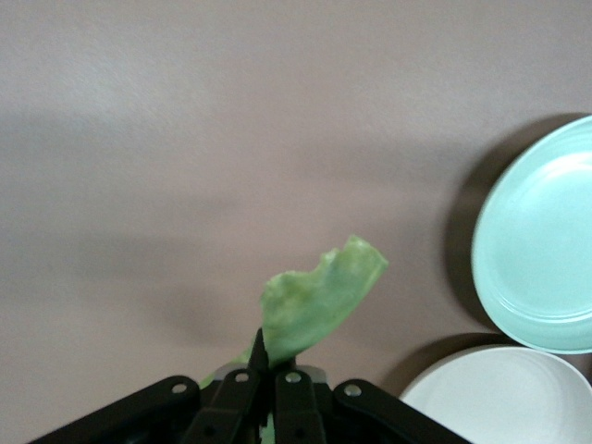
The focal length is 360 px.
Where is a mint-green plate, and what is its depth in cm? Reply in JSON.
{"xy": [541, 240], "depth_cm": 29.2}
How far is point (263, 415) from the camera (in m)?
0.126
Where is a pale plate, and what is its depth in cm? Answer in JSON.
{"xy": [504, 400], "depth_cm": 33.5}
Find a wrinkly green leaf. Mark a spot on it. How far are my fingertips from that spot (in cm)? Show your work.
Where the fingertips would meet: pixel (276, 361), depth ≈ 16.4 cm
Wrinkly green leaf: pixel (319, 296), depth ≈ 13.5 cm
Forward = object depth - fingertip depth = 13.5 - 16.4 = -2.9 cm
Right of the fingertips ≈ 1.8 cm
Down from the fingertips ≈ -3.6 cm
Straight-line distance = √(forward² + right² + down²) = √((-2.9)² + 1.8² + (-3.6)²) = 5.0 cm
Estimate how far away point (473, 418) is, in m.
0.339
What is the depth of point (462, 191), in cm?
28.7
